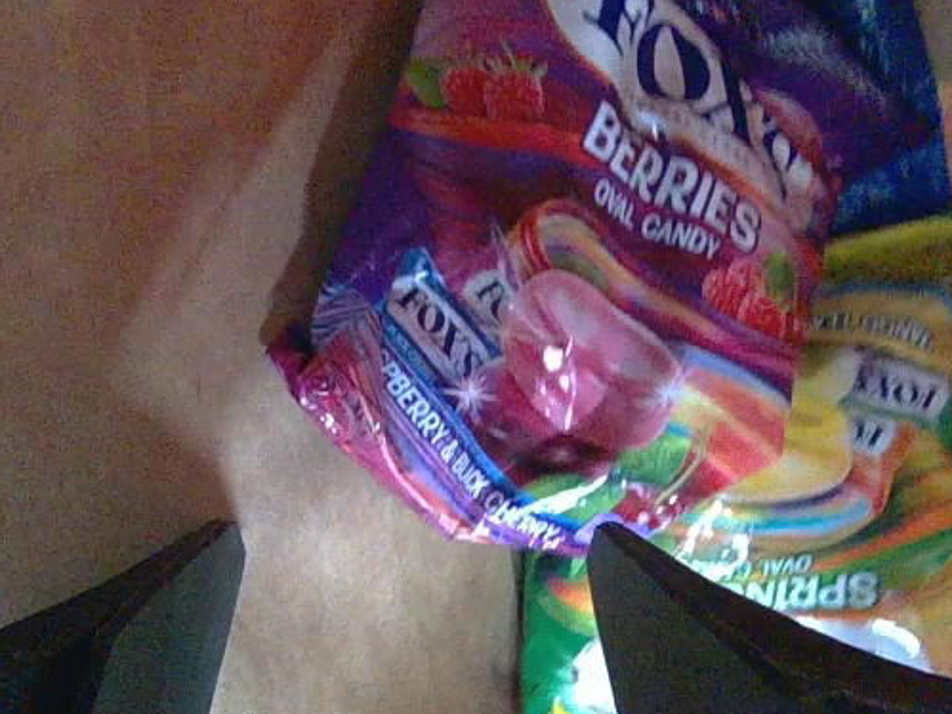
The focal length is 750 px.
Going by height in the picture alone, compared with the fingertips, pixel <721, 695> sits lower.
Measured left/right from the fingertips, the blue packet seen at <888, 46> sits 5in to the right.
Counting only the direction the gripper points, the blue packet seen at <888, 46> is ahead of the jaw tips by 5in.
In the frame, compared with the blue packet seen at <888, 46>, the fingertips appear lower.
